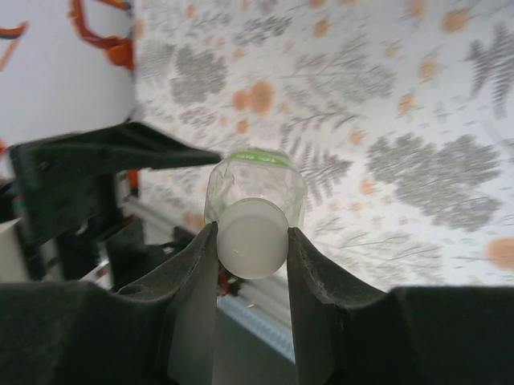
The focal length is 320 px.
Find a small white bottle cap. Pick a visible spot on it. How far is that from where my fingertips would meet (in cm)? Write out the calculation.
Where the fingertips would meet: pixel (254, 231), depth ≈ 14.9 cm
Small white bottle cap: pixel (252, 226), depth ≈ 13.3 cm
Ahead = object depth - fingertip depth = 13.3 - 14.9 = -1.6 cm
Right of the fingertips ≈ -0.1 cm
Down from the fingertips ≈ -0.4 cm
Distance = √(ahead² + right² + down²) = √((-1.6)² + (-0.1)² + (-0.4)²) = 1.7 cm
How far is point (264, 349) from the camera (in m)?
0.528
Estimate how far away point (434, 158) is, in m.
0.306
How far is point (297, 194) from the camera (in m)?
0.175
